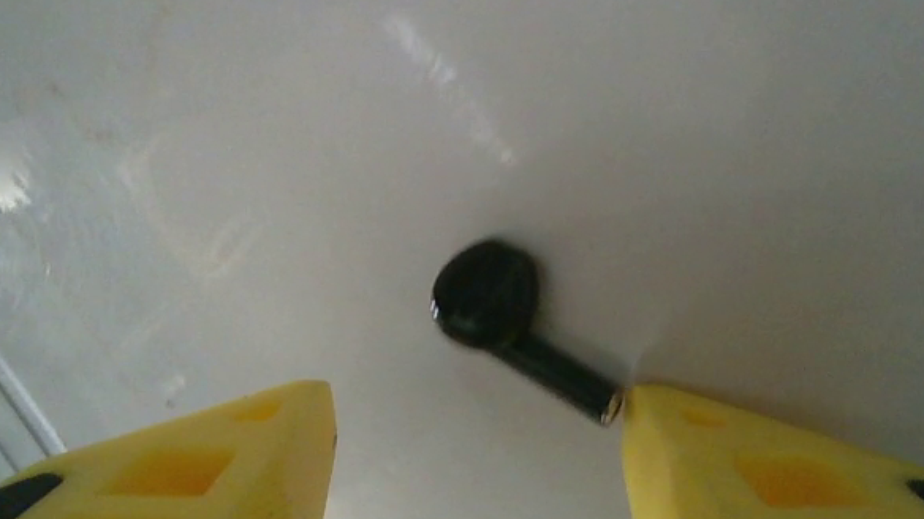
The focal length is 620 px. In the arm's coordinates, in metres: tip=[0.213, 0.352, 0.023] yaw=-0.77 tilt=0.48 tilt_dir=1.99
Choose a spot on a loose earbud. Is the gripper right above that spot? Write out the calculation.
Loose earbud: at (497, 307)
Spot straight below the gripper: (504, 377)
Offset right in the picture ≈ 0.003 m
Offset up in the picture ≈ 0.018 m
Picture right, in the arm's axes = (cos(yaw), sin(yaw)) = (cos(-0.77), sin(-0.77)) = (0.718, -0.696)
Picture up, in the arm's axes = (-sin(yaw), cos(yaw)) = (0.696, 0.718)
Move = offset right × picture right + offset up × picture up = 0.003 × (0.718, -0.696) + 0.018 × (0.696, 0.718) = (0.015, 0.011) m
Goal = tip + move = (0.213, 0.352) + (0.015, 0.011) = (0.228, 0.363) m
Distance to move = √(0.015² + 0.011²) = 0.019 m
Lined up (within 0.02 m)? 0.019 < 0.02, so yes
